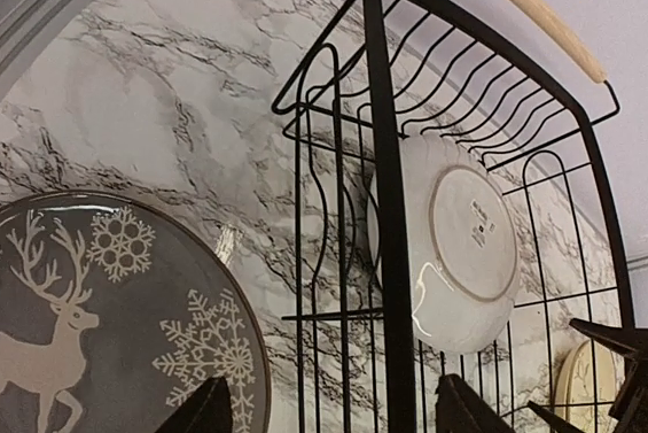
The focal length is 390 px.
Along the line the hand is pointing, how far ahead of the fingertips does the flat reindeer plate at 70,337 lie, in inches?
Approx. 2.8 inches.

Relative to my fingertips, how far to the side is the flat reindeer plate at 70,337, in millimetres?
Roughly 156 millimetres to the left for the flat reindeer plate at 70,337.

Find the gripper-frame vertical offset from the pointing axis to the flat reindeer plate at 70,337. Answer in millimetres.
The TCP, moving up or down in the tool frame to center on the flat reindeer plate at 70,337, needs to go 66 millimetres down.

